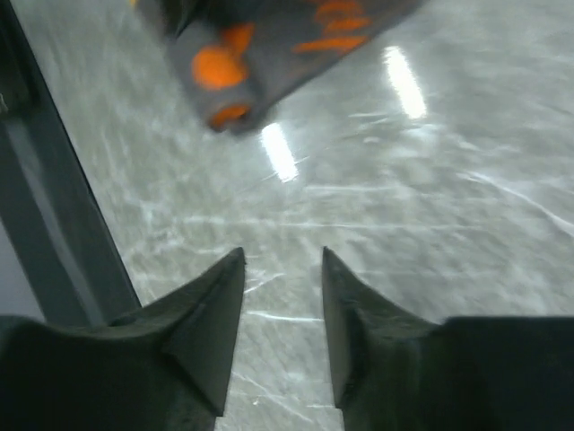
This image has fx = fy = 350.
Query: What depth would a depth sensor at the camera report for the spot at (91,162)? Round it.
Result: Approximately 33 cm
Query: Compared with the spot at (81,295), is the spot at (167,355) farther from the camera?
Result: No
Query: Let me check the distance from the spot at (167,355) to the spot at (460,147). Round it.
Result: Approximately 24 cm
